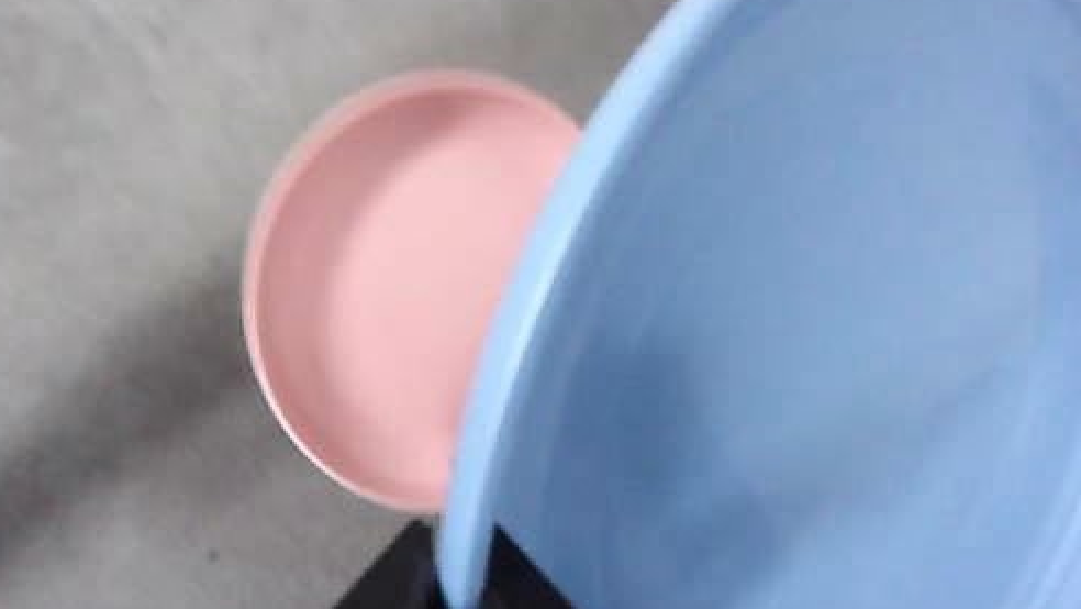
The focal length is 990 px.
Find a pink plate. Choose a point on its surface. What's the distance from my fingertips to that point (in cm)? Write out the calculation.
Where the fingertips would meet: pixel (456, 553), depth ≈ 12.3 cm
Pink plate: pixel (394, 220), depth ≈ 46.6 cm
Ahead = object depth - fingertip depth = 46.6 - 12.3 = 34.3 cm
Right of the fingertips ≈ -2.6 cm
Down from the fingertips ≈ -7.4 cm
Distance = √(ahead² + right² + down²) = √(34.3² + (-2.6)² + (-7.4)²) = 35.2 cm
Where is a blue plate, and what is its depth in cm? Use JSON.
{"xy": [798, 418], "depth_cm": 16.3}
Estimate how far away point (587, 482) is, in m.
0.14
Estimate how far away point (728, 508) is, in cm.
16.0
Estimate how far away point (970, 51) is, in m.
0.15
